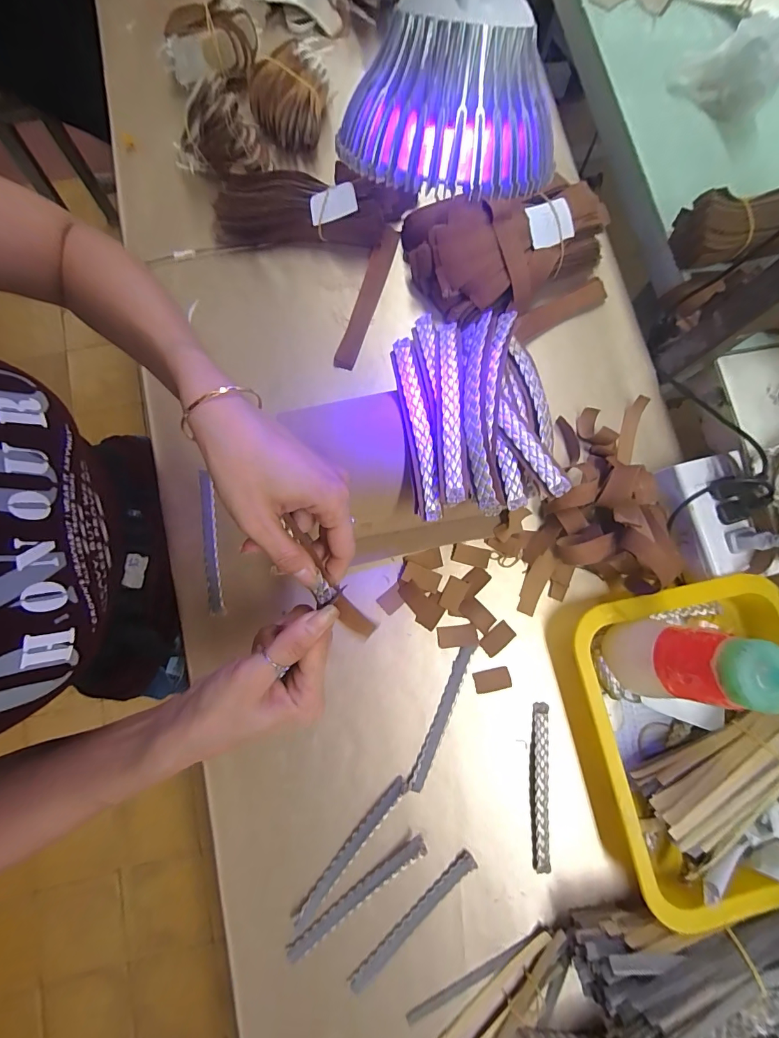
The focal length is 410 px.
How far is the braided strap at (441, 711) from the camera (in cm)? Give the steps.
Edges: (468, 647), (411, 791)
Actual span: about 14.2 cm
Apparent span = sqrt((468 - 411)^2 + (791 - 647)^2) = 155 px
Distance = focal length * actual span / apparent span = 410 * 14.2 / 155 = 37.6 cm
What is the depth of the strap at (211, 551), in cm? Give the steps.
Edges: (205, 470), (216, 614)
Actual span: about 14.0 cm
Apparent span = sqrt((216 - 205)^2 + (614 - 470)^2) = 144 px
Distance = focal length * actual span / apparent span = 410 * 14.0 / 144 = 39.9 cm
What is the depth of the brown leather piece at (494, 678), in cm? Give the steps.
Edges: (474, 684), (510, 676)
Actual span: about 3.5 cm
Apparent span = sqrt((510 - 474)^2 + (684 - 676)^2) = 37 px
Distance = focal length * actual span / apparent span = 410 * 3.5 / 37 = 38.8 cm
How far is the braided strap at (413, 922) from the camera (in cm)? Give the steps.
Edges: (472, 855), (350, 987)
Actual span: about 15.5 cm
Apparent span = sqrt((472 - 350)^2 + (987 - 855)^2) = 180 px
Distance = focal length * actual span / apparent span = 410 * 15.5 / 180 = 35.3 cm
